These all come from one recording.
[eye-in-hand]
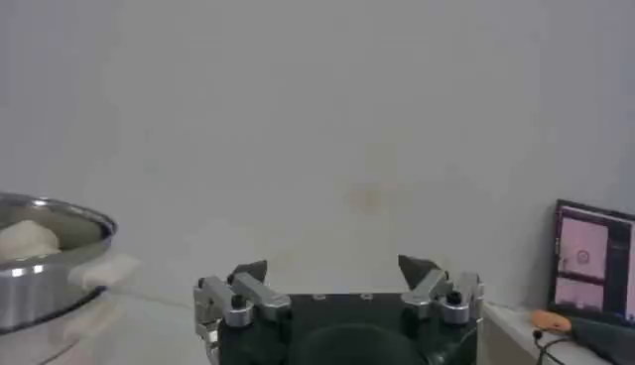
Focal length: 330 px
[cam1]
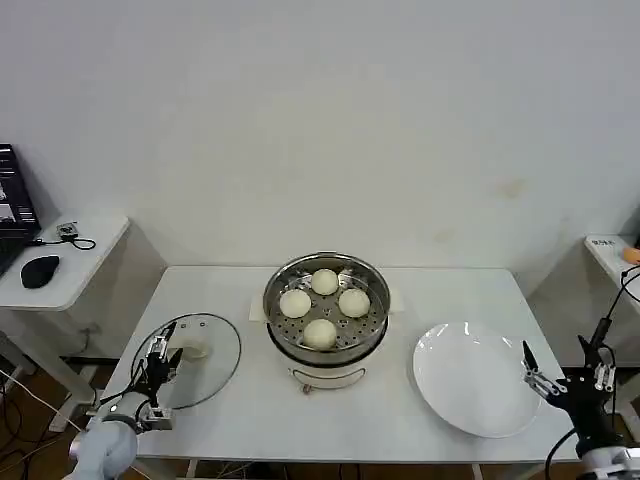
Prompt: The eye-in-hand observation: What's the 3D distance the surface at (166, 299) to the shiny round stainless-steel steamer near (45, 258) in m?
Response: 0.379 meters.

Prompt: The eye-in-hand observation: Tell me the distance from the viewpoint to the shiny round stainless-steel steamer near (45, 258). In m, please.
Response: 0.317 meters.

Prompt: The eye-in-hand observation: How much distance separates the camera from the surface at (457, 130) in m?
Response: 0.661 meters.

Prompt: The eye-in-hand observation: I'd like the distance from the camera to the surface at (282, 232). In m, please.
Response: 0.660 meters.

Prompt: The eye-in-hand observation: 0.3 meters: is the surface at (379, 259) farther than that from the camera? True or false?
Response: True.

